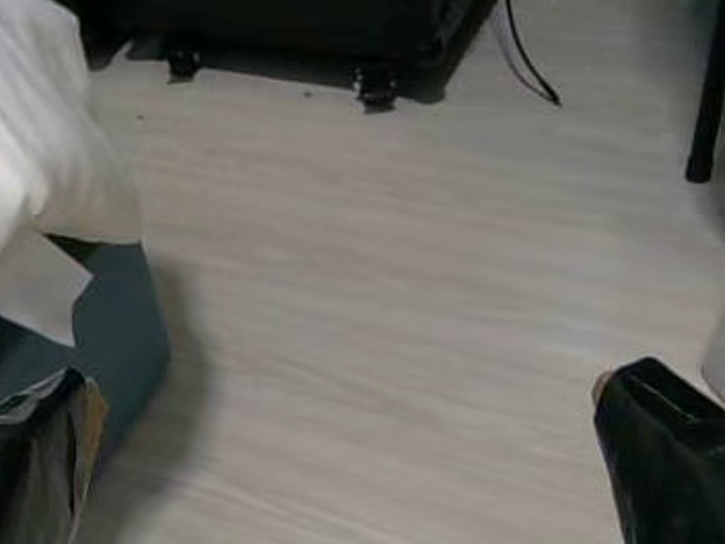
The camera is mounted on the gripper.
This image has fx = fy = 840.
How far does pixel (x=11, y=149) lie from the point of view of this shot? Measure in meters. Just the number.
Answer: 0.397
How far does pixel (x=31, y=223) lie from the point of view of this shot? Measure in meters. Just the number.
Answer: 0.403
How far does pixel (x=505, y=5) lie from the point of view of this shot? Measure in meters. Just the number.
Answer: 1.220
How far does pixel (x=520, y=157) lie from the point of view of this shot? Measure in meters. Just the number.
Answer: 0.978
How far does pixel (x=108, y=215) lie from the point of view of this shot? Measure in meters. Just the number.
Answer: 0.491
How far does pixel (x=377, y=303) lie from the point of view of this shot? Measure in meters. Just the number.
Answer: 0.840
